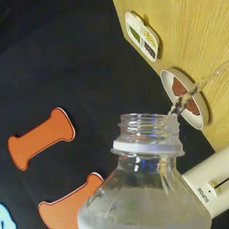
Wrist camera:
### please estimate depth for the surface at 34,140
In centimeters, please. Tell me briefly.
I'd estimate 93.0 centimeters.

### If I'm looking through this camera, how far away is the surface at 117,3 (centimeters)? Tell me briefly.
Approximately 66.9 centimeters.

### From this vantage point, how far off is the surface at 148,133 (centimeters)? Tell me briefly.
9.7 centimeters.

### Quick one: depth of the surface at 32,122 (centimeters)? Tell me briefly.
About 95.9 centimeters.

### Which is closer: the surface at 198,154, the surface at 203,80? Tell me briefly.
The nearer one is the surface at 203,80.

### How far is it from the surface at 34,140 over to the surface at 117,3 (centimeters)? Tell me briefly.
I'd say 66.1 centimeters.

